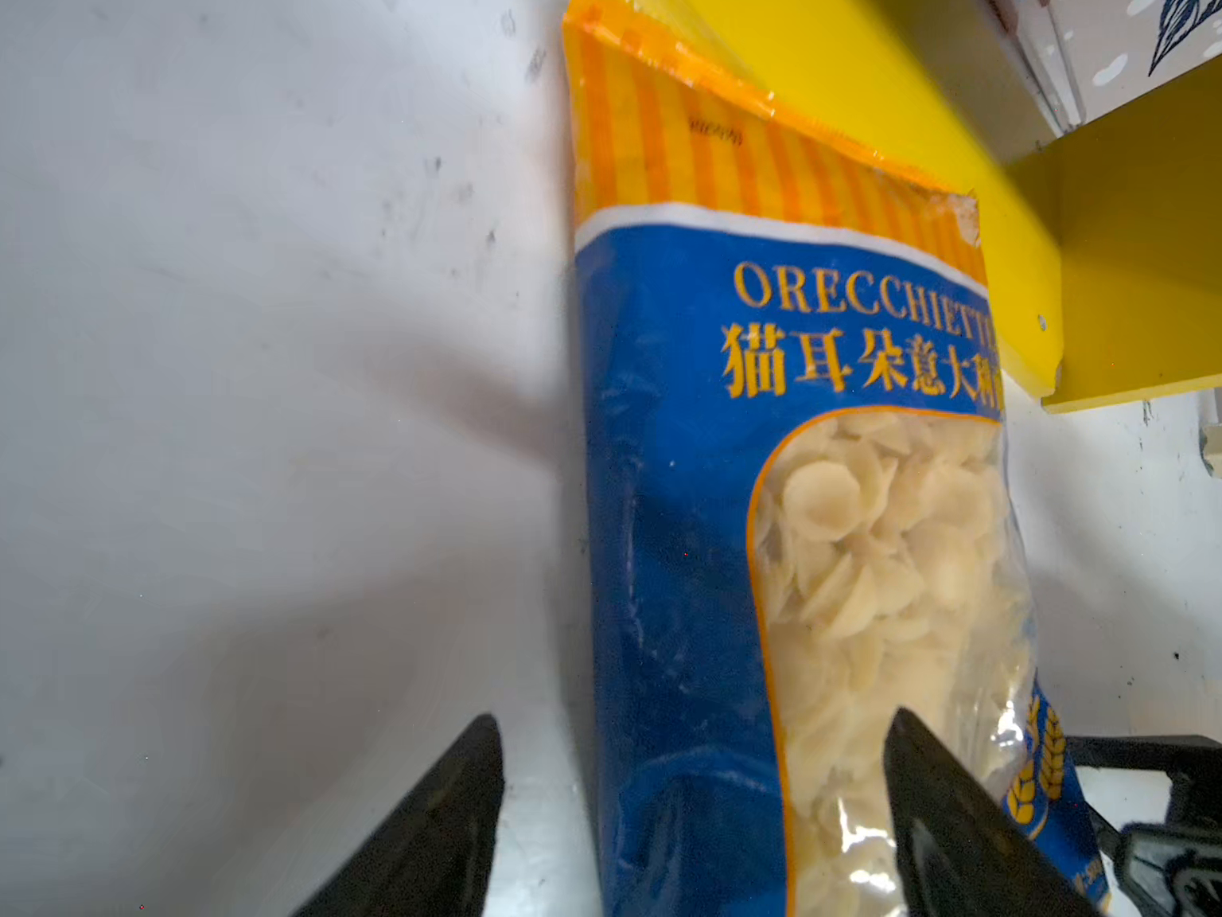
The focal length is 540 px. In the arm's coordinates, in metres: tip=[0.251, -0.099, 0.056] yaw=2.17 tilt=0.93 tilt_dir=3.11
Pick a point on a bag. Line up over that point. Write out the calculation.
Bag: at (674, 500)
Where the gripper would land: (657, 718)
Offset right in the picture ≈ 0.003 m
Offset up in the picture ≈ 0.040 m
Picture right, in the arm's axes = (cos(yaw), sin(yaw)) = (cos(2.17), sin(2.17)) = (-0.564, 0.826)
Picture up, in the arm's axes = (-sin(yaw), cos(yaw)) = (-0.826, -0.564)
Move = offset right × picture right + offset up × picture up = 0.003 × (-0.564, 0.826) + 0.040 × (-0.826, -0.564) = (-0.035, -0.020) m
New position = tip + move = (0.251, -0.099) + (-0.035, -0.020) = (0.216, -0.119) m
Distance to move = √((-0.035)² + (-0.020)²) = 0.040 m
Lined up before the move (within 0.02 m)? 0.040 ≥ 0.02, so no
